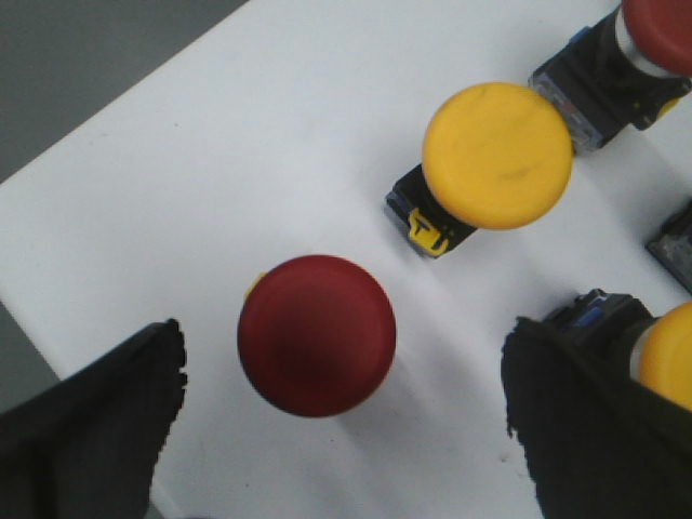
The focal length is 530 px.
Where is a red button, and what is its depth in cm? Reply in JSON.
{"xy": [316, 334], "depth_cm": 12.7}
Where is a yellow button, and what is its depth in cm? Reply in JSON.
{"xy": [496, 154], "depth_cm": 13.5}
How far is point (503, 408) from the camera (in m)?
0.200
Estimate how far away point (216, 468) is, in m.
0.193
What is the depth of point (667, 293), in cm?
20.8
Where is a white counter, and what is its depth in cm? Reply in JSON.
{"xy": [215, 195], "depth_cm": 20.6}
